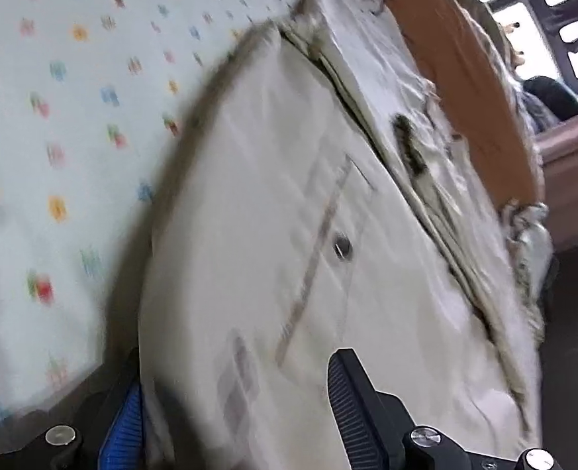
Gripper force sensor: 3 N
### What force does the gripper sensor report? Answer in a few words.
3 N

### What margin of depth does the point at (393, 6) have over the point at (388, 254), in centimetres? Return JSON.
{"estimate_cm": 45.3}

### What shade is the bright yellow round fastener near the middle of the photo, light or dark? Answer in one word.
Dark

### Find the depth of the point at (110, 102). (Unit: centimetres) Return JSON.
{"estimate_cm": 13.1}

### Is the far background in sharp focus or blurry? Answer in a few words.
It is blurry

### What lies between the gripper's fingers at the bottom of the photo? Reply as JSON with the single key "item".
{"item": "beige fabric"}

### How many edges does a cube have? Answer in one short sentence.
A cube has twelve edges.

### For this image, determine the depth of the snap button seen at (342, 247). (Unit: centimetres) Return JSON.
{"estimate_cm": 22.0}

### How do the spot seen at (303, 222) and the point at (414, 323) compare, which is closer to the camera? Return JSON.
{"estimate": "spot seen at (303, 222)"}

